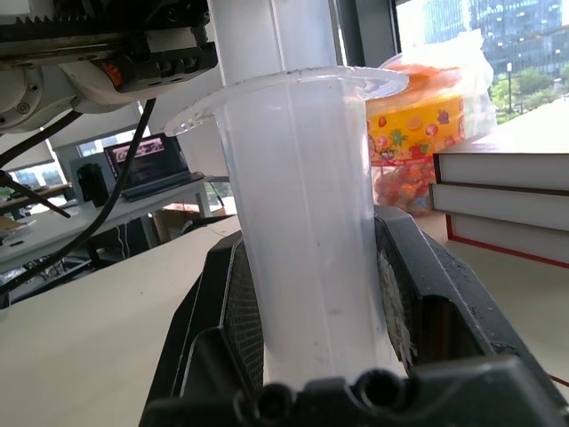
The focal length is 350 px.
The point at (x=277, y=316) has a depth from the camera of 0.08 metres.
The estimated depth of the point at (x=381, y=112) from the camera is 0.41 metres.
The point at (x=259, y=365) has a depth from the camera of 0.08 metres.
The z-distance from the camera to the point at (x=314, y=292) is 0.08 metres.
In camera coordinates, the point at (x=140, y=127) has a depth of 0.24 metres.
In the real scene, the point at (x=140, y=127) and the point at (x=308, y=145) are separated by 0.20 metres, point to point.
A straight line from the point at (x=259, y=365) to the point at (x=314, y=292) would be 0.02 metres long.
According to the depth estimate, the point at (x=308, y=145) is 0.07 metres from the camera.
